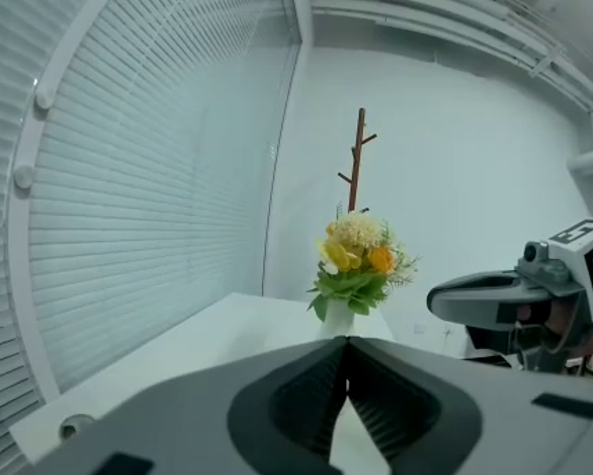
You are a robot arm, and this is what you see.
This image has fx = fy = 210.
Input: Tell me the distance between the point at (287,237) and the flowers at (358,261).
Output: 133.4 cm.
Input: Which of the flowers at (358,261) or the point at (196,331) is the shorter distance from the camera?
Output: The flowers at (358,261).
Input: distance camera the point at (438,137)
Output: 131.2 cm.
